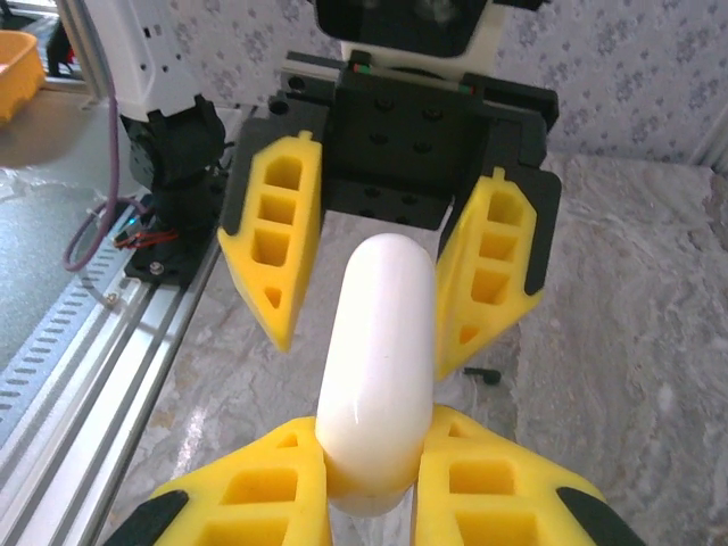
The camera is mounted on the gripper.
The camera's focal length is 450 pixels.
Find how much deeper pixel (x=610, y=34) is than pixel (x=504, y=192) in this image.
Answer:
49 centimetres
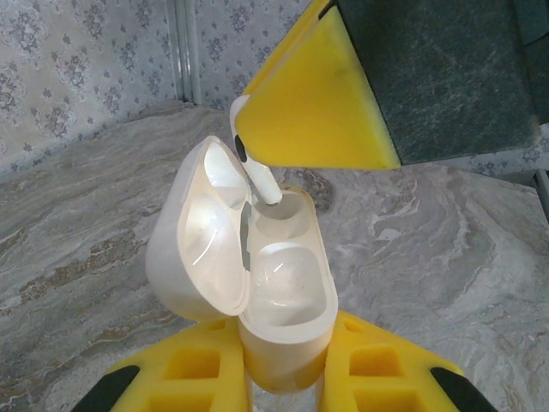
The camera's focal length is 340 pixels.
Find how much deeper pixel (x=230, y=75) is than pixel (x=136, y=167) in this image.
Answer:
23 centimetres
